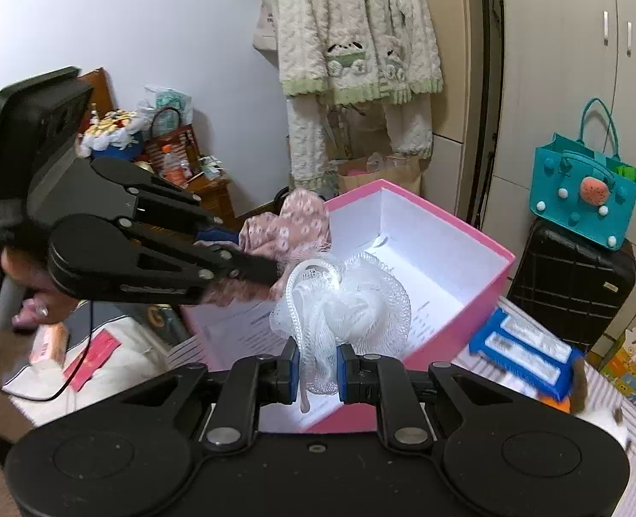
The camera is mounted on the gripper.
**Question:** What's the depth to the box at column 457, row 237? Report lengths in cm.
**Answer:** approximately 32.3 cm

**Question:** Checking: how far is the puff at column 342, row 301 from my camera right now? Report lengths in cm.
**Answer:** approximately 14.7 cm

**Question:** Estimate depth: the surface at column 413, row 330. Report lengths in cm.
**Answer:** approximately 34.1 cm

